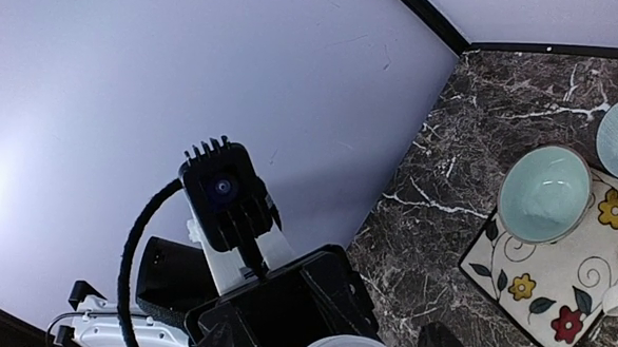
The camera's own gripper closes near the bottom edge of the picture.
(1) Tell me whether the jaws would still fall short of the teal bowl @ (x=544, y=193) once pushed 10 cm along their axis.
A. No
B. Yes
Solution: B
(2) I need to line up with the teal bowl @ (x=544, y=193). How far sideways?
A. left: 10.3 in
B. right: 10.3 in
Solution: B
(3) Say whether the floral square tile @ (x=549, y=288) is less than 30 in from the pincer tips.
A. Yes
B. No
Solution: A
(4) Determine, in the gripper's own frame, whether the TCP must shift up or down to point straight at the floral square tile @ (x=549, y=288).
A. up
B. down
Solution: B
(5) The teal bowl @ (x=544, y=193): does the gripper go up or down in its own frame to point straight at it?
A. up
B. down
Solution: B
